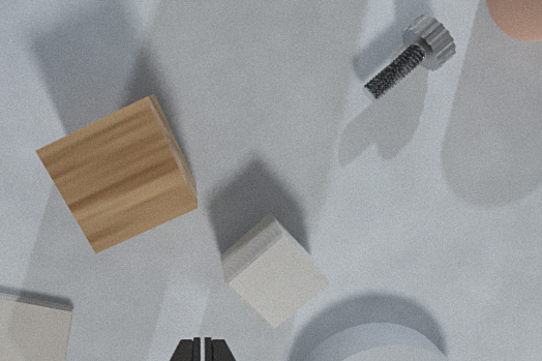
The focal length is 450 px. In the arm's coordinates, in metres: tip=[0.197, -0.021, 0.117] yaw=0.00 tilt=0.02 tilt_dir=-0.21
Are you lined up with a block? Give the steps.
Block: at (272, 271)
Where the gripper would land: (195, 218)
Offset right in the picture: about 0.036 m
Offset up in the picture: about -0.016 m
Picture right, in the arm's axes = (cos(yaw), sin(yaw)) = (cos(0.00), sin(0.00)) = (1.000, 0.000)
Picture up, in the arm's axes = (-sin(yaw), cos(yaw)) = (0.000, 1.000)
Move = offset right * picture right + offset up * picture up = 0.036 * (1.000, 0.000) + (-0.016) * (0.000, 1.000) = (0.036, -0.016) m
Target = tip + move = (0.197, -0.021) + (0.036, -0.016) = (0.233, -0.037) m
Length of the move = sqrt(0.036^2 + (-0.016)^2) = 0.039 m
Lined up (within 0.02 m)? 0.039 >= 0.02, so no
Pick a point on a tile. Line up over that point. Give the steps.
Tile: at (2, 347)
Where the gripper would land: (195, 218)
Offset right in the picture: about -0.111 m
Offset up in the picture: about -0.073 m
Picture right, in the arm's axes = (cos(yaw), sin(yaw)) = (cos(0.00), sin(0.00)) = (1.000, 0.000)
Picture up, in the arm's axes = (-sin(yaw), cos(yaw)) = (0.000, 1.000)
Move = offset right * picture right + offset up * picture up = -0.111 * (1.000, 0.000) + (-0.073) * (0.000, 1.000) = (-0.111, -0.073) m
Target = tip + move = (0.197, -0.021) + (-0.111, -0.073) = (0.086, -0.094) m
Length of the move = sqrt((-0.111)^2 + (-0.073)^2) = 0.133 m
Already lined up (within 0.02 m)? 0.133 >= 0.02, so no
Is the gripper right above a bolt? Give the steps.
Bolt: at (421, 49)
Where the gripper would land: (195, 218)
Offset right in the picture: about 0.103 m
Offset up in the picture: about 0.083 m
Picture right, in the arm's axes = (cos(yaw), sin(yaw)) = (cos(0.00), sin(0.00)) = (1.000, 0.000)
Picture up, in the arm's axes = (-sin(yaw), cos(yaw)) = (0.000, 1.000)
Move = offset right * picture right + offset up * picture up = 0.103 * (1.000, 0.000) + 0.083 * (0.000, 1.000) = (0.103, 0.083) m
Target = tip + move = (0.197, -0.021) + (0.103, 0.083) = (0.300, 0.062) m
Length of the move = sqrt(0.103^2 + 0.083^2) = 0.132 m
Lined up (within 0.02 m)? 0.132 >= 0.02, so no
